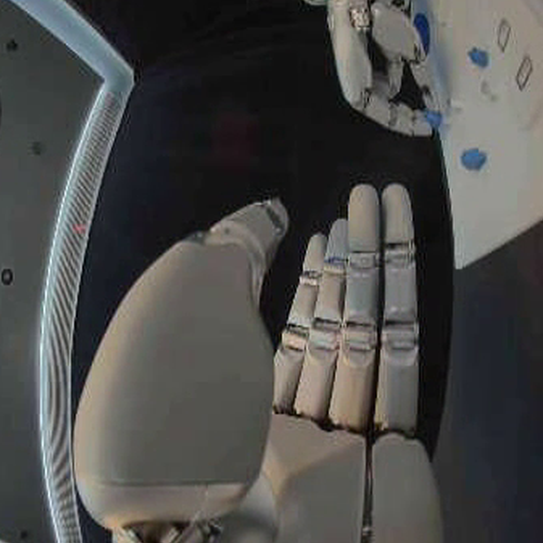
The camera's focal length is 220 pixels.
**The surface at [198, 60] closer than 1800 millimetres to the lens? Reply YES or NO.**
YES

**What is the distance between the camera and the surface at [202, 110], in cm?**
Approximately 95.1 centimetres.

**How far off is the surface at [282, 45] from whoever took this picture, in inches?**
34.2 inches, roughly.

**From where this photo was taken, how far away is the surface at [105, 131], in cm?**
It's roughly 114.1 centimetres from the lens.

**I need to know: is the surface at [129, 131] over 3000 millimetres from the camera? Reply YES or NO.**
NO

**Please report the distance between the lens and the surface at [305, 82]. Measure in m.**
I'd estimate 0.787 metres.

